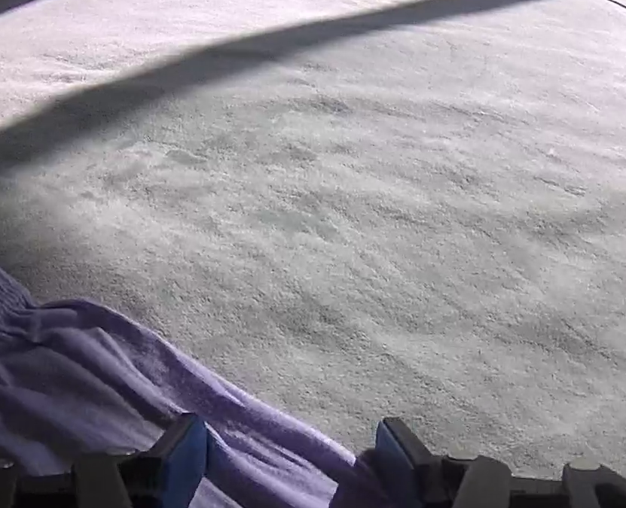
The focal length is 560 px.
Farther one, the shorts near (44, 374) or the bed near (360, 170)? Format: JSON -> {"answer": "bed"}
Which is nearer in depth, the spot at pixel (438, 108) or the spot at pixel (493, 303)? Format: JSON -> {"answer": "spot at pixel (493, 303)"}
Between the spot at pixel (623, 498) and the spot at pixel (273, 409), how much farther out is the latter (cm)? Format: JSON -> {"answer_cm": 8.9}
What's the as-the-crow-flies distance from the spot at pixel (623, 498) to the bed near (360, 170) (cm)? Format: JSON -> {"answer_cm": 21.2}
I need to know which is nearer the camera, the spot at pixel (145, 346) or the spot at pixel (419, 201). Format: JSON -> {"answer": "spot at pixel (145, 346)"}
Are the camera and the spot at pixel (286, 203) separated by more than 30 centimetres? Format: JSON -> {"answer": false}
